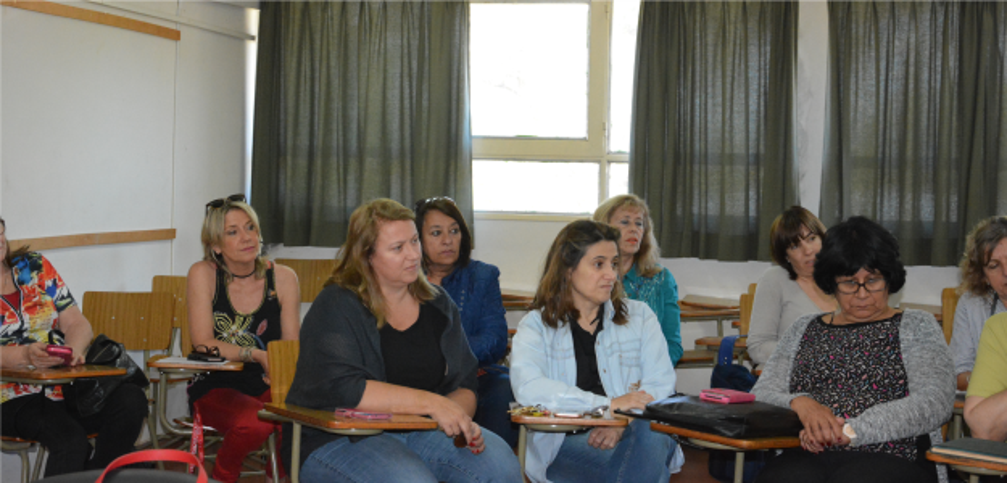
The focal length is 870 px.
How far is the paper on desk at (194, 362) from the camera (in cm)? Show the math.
Opposite edges: (158, 359), (226, 362)
Physical size ≈ 25.6 cm
Size in the image = √((226 − 158)² + (362 − 359)²) = 68 px
Depth = focal length × physical size / size in the image = 870 × 25.6 / 68 = 327.5 cm
